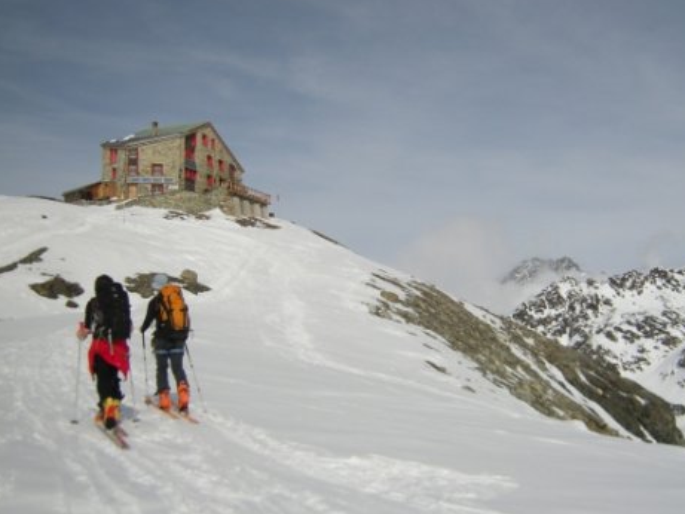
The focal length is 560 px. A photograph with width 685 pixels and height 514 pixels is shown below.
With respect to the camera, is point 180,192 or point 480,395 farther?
point 180,192

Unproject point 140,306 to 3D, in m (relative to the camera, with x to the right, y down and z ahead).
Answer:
(-11.07, 2.76, 30.84)

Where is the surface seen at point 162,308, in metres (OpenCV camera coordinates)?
(-3.59, 1.04, 11.25)

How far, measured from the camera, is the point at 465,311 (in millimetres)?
50672

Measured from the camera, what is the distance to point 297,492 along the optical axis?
6878mm

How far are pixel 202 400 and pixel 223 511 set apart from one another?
6124mm

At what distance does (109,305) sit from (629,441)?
11.1 m

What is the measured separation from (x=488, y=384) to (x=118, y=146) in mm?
57740

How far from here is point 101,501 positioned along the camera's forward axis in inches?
236

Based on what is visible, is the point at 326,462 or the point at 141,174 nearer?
the point at 326,462

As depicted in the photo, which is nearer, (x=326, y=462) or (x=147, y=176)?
(x=326, y=462)

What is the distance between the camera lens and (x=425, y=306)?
44710 mm

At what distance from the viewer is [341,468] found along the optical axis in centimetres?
811

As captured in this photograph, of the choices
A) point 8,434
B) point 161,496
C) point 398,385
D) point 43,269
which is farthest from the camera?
point 43,269

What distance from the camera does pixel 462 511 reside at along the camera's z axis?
6606 millimetres

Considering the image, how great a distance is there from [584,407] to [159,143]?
53.6 m

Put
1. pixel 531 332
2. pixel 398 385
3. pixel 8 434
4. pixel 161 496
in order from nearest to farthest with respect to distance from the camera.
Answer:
pixel 161 496, pixel 8 434, pixel 398 385, pixel 531 332

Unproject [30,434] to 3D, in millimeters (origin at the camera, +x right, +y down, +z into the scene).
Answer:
(-4597, 2624, 8174)

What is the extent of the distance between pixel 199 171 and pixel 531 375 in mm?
47093

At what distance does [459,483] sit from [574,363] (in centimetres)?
4934

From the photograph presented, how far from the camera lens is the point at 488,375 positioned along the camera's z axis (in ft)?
106

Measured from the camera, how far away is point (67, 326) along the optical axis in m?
21.8

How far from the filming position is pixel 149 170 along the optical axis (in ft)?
222
